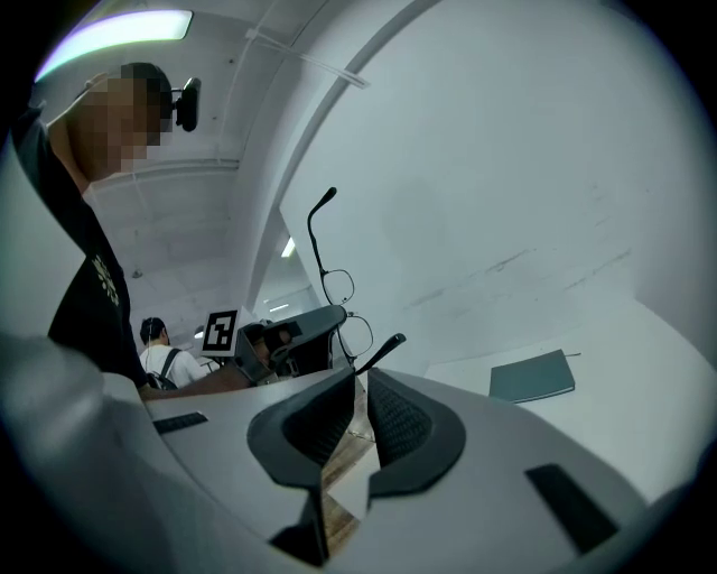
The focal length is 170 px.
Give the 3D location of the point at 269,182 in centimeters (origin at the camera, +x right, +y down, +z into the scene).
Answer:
(-76.3, -86.0, 118.8)

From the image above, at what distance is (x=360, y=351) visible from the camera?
101.2cm

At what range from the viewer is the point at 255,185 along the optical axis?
1420mm

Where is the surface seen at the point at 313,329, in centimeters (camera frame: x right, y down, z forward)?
(-5.8, 5.4, 19.9)

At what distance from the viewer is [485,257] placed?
18.34 inches

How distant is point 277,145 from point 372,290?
1.346 m

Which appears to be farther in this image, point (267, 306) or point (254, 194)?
point (267, 306)

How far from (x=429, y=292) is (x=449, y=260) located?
0.145 meters

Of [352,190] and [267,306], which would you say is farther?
[267,306]

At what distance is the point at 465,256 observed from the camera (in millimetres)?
509

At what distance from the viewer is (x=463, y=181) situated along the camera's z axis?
0.444 meters

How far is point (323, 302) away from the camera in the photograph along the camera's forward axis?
1.141 metres

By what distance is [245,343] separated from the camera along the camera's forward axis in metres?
0.167

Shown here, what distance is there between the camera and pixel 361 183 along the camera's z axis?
27.63 inches

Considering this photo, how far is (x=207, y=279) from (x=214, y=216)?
7.955 feet

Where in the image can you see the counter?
(627, 370)

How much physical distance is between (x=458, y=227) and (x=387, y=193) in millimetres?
315

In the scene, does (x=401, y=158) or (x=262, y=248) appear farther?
(x=262, y=248)
